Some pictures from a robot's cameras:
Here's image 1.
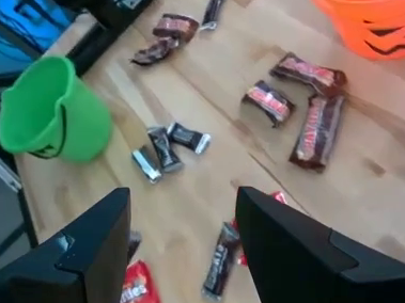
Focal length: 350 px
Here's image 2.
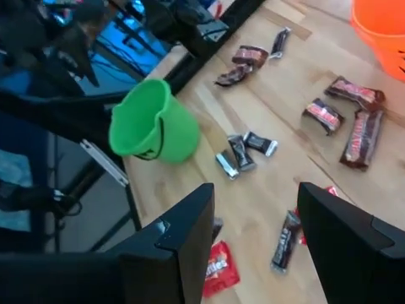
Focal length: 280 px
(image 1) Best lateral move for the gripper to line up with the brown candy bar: right.
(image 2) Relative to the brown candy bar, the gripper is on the left.
